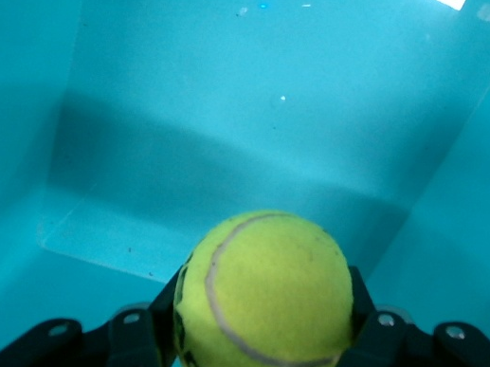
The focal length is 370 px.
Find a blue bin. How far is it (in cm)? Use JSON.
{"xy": [381, 81], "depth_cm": 20.5}
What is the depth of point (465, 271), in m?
0.182
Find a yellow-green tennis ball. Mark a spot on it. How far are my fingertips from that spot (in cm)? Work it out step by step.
Where the fingertips would meet: at (272, 283), depth ≈ 16.4 cm
Yellow-green tennis ball: at (263, 299), depth ≈ 12.3 cm
Ahead = object depth - fingertip depth = 12.3 - 16.4 = -4.1 cm
Right of the fingertips ≈ 0.0 cm
Down from the fingertips ≈ -1.0 cm
Distance = √(ahead² + right² + down²) = √((-4.1)² + 0.0² + (-1.0)²) = 4.2 cm
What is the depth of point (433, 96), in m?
0.210
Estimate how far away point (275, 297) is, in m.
0.123
